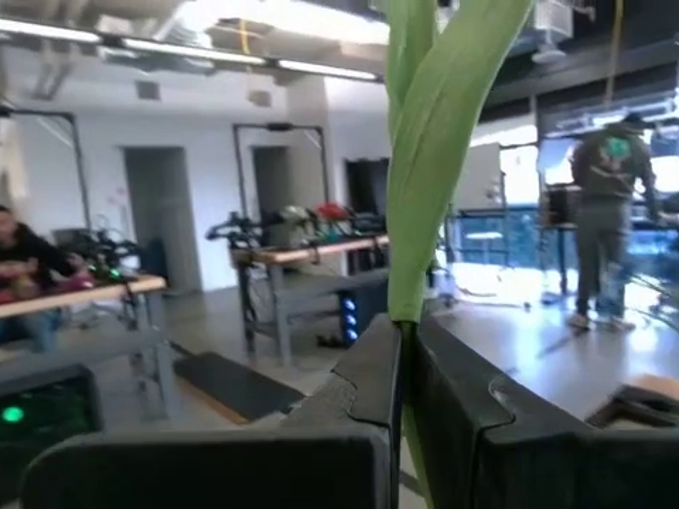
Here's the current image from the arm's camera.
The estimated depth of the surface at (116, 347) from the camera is 2.6m.
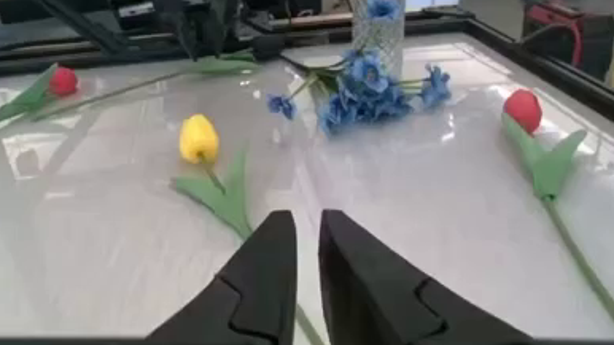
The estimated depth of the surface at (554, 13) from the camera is 2.7m.
